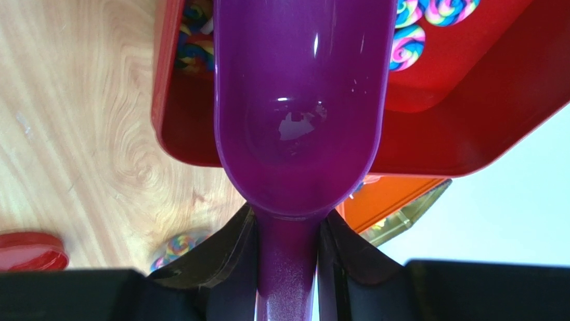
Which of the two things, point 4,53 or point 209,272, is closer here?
point 209,272

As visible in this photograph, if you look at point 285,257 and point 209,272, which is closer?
point 209,272

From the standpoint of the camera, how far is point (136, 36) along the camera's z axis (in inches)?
6.07

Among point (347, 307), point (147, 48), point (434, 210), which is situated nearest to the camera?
point (347, 307)

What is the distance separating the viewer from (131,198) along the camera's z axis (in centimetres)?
24.0

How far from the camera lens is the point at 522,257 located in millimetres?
568

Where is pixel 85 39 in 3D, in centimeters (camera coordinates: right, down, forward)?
(-8.6, -5.1, 14.4)

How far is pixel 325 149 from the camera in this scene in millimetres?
120

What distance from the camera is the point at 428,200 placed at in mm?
578

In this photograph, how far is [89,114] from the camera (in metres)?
0.171

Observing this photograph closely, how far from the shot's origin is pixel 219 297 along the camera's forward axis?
6.6 centimetres

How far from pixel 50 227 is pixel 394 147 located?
0.230 metres

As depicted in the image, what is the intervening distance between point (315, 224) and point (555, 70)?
0.516 ft

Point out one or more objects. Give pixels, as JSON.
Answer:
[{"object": "purple scoop", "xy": [301, 83]}]

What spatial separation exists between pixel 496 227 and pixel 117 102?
64.6cm

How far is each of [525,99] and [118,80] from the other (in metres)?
0.219

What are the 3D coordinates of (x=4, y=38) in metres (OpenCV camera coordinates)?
(-0.108, -0.047, 0.129)

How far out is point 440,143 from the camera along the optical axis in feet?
0.724
